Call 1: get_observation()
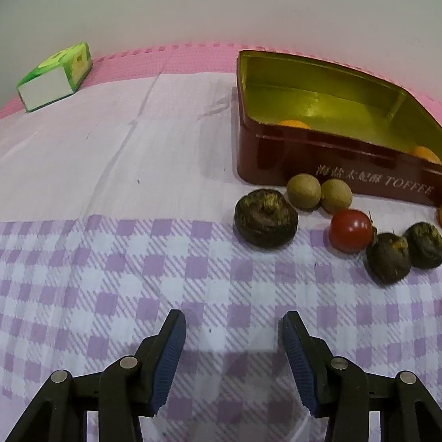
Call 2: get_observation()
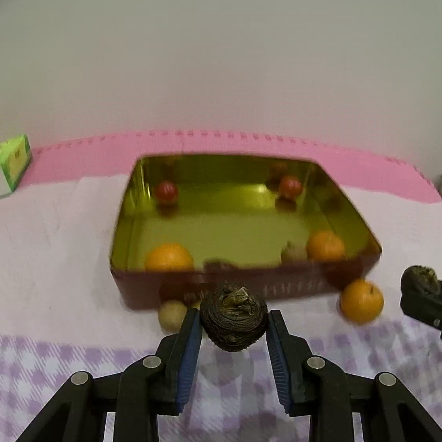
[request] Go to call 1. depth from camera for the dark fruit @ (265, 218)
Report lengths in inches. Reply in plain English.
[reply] Roughly 5.3 inches from the viewpoint.
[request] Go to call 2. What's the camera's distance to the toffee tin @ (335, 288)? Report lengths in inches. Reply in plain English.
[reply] Depth: 8.3 inches.
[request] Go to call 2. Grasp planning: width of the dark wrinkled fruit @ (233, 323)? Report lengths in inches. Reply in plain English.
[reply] I'd estimate 1.2 inches.
